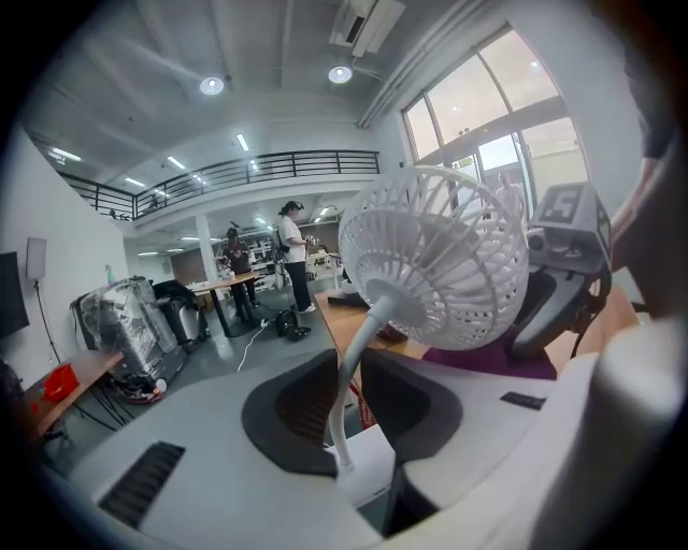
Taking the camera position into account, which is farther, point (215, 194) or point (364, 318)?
point (215, 194)

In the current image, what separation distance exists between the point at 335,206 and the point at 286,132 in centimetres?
305.1

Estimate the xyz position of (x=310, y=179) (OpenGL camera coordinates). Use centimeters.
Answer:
(-93.2, 236.5, -376.8)

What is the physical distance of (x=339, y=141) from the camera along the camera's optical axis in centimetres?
406.7

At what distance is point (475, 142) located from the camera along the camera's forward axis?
6.597ft

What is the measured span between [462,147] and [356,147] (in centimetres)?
308.5

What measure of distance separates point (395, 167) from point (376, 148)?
1.22 meters

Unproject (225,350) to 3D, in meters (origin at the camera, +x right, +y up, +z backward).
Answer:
(-1.439, -0.932, -1.554)

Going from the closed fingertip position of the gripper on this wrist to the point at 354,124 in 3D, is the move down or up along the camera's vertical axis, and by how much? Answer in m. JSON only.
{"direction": "up", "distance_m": 4.764}

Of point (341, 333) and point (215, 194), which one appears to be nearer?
point (341, 333)

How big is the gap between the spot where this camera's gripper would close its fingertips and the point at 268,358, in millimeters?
1716

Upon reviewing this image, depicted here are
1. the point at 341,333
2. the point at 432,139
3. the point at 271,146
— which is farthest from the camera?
the point at 271,146

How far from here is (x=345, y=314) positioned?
0.52m

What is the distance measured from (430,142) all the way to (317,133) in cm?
312.1

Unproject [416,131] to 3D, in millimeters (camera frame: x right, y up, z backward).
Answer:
(1829, 3701, -3268)

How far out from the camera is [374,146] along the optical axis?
14.491 feet

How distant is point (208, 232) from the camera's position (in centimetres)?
332.4

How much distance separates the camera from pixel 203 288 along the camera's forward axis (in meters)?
1.70

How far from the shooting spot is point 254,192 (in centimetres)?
344.3

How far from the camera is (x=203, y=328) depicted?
180.4 centimetres

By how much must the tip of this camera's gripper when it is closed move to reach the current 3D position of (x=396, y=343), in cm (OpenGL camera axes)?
(10.1, -10.3, -22.3)

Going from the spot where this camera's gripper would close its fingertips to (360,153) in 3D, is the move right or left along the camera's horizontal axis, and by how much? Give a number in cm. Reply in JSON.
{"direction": "right", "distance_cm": 41.4}

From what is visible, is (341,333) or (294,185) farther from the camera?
(294,185)

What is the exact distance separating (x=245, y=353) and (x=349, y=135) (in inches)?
230.41

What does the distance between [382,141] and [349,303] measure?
546.2 centimetres

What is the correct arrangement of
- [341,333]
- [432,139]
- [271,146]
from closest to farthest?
[341,333], [432,139], [271,146]

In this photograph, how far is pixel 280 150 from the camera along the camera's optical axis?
12.056 feet
